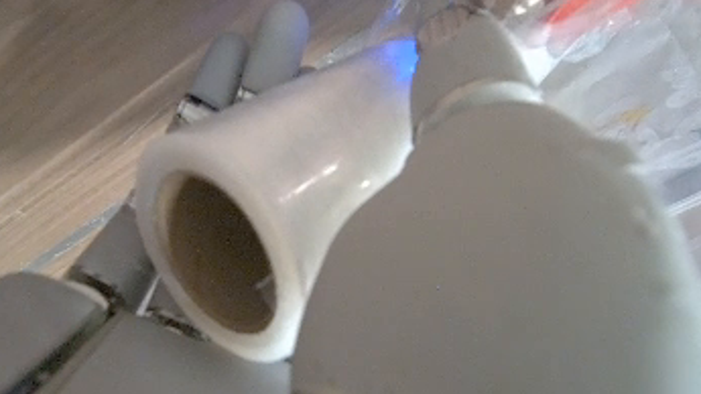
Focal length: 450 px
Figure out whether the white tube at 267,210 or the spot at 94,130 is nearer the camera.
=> The white tube at 267,210.
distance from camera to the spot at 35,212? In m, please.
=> 0.190 m.
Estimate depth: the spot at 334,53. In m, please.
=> 0.234 m.
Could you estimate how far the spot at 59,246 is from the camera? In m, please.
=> 0.250 m.
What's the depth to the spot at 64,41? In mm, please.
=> 113 mm.
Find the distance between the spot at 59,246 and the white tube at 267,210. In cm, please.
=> 24.1 cm.
